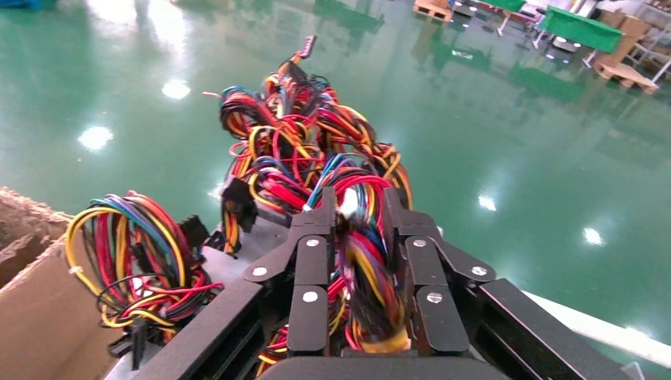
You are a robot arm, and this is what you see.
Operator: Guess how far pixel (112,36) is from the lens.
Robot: 2.47 m.
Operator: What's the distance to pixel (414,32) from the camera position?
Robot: 4.56 m.
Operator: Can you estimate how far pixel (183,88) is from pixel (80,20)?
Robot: 1.13 m.
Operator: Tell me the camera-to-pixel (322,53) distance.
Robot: 3.40 m.
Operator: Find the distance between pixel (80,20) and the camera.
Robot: 2.52 m.
